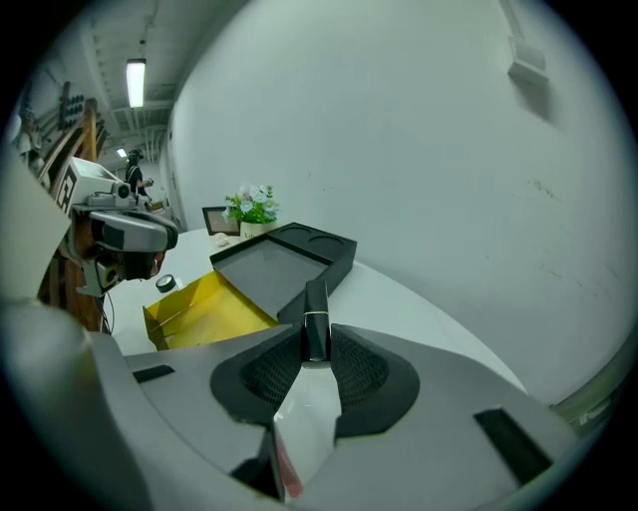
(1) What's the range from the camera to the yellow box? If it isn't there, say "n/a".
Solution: about 24.6 centimetres
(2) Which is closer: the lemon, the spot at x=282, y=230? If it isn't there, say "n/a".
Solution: n/a
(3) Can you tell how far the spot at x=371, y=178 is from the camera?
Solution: about 33.3 centimetres
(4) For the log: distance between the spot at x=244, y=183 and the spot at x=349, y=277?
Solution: about 64.0 centimetres
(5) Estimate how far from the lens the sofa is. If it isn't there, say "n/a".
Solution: n/a
